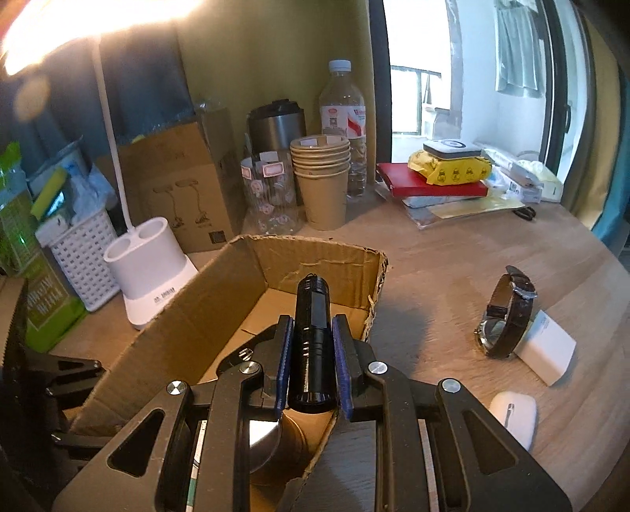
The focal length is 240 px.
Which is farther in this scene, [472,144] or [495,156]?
[495,156]

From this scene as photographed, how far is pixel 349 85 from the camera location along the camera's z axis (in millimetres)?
277

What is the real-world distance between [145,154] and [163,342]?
0.675 ft

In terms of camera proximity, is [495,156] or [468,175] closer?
[468,175]

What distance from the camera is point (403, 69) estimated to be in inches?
58.64

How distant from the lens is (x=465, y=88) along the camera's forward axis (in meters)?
1.416

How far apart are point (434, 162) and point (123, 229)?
46.5 centimetres

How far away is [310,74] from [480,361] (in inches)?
16.73

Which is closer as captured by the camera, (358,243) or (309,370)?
(309,370)

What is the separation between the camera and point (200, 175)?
9.77 inches

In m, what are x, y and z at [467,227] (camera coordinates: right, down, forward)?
(0.223, -0.042, 0.293)

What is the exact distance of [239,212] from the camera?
34.1 cm

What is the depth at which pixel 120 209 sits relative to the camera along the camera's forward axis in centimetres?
25.6

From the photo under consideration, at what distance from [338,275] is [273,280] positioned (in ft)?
0.230

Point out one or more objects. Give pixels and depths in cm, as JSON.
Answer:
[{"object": "cardboard box", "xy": [221, 299], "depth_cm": 19.0}, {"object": "black flashlight", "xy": [311, 335], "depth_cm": 10.9}]

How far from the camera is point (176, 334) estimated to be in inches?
6.02

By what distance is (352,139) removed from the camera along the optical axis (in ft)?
1.021

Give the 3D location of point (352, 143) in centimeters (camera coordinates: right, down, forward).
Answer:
(5.8, -16.2, 31.6)
